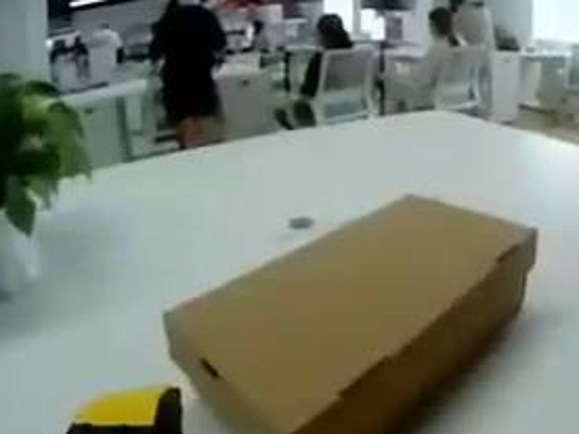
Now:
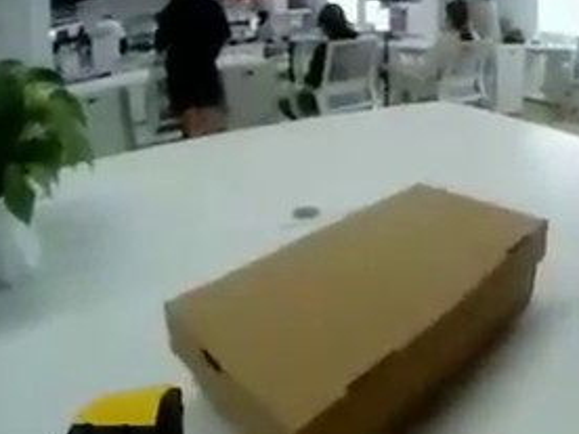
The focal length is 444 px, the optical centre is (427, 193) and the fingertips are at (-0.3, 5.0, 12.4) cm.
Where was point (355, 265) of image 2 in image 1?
[349, 274]
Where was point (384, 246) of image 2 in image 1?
[377, 256]
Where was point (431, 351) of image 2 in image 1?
[424, 355]
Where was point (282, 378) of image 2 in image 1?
[277, 383]
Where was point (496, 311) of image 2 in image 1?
[487, 318]
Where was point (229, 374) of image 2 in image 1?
[226, 380]
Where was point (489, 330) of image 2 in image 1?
[480, 337]
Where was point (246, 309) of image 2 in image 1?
[243, 316]
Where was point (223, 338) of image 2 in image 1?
[220, 345]
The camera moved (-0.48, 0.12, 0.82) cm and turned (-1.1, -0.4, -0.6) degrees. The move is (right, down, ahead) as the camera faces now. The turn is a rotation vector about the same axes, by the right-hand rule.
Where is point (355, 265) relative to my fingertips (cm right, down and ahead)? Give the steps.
Match in image 1: (349, 274)
Lens distortion: small
With the camera's turn undone = (349, 274) rotated by (1.1, 0.4, 0.6) degrees = (352, 264)
Shift in x = 352 − 355 = -3 px, too small to triangulate
Depth ≈ 33.1 cm
Right of the camera = (x − centre x) × depth ÷ focal length = (355 − 427) × 33.1 ÷ 444 = -5.4 cm
Down from the camera = (y − centre y) × depth ÷ focal length = (265 − 193) × 33.1 ÷ 444 = 5.4 cm
Offset = (right, down, depth) − fingertips = (-5.4, 5.4, 33.1) − (-0.3, 5.0, 12.4) = (-5.1, 0.4, 20.7) cm
If I closed now, would that point be between the fingertips? no
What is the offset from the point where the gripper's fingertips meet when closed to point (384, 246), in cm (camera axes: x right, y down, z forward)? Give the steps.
Match in image 1: (377, 256)
Lens distortion: small
With the camera's turn undone = (377, 256) rotated by (1.1, 0.4, 0.6) degrees = (380, 247)
Shift in x = 380 − 384 = -4 px, too small to triangulate
Depth ≈ 36.1 cm
Right of the camera = (x − centre x) × depth ÷ focal length = (384 − 427) × 36.1 ÷ 444 = -3.5 cm
Down from the camera = (y − centre y) × depth ÷ focal length = (246 − 193) × 36.1 ÷ 444 = 4.3 cm
Offset = (right, down, depth) − fingertips = (-3.5, 4.3, 36.1) − (-0.3, 5.0, 12.4) = (-3.2, -0.7, 23.7) cm
If I closed now, would that point be between the fingertips? no
